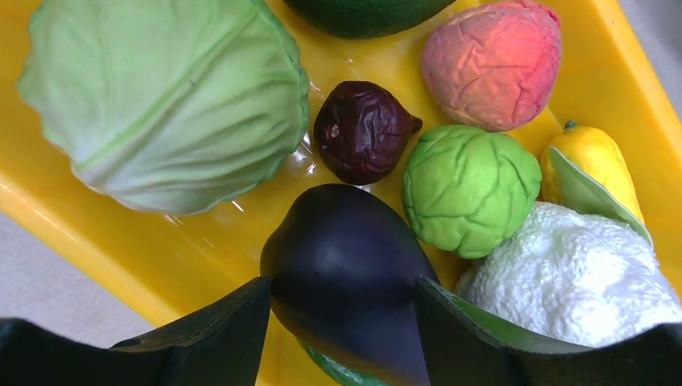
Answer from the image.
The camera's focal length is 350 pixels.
(1) Euclidean distance, fingertips → the cauliflower near (572, 281)?
Options: 0.05m | 0.10m
Solution: 0.10m
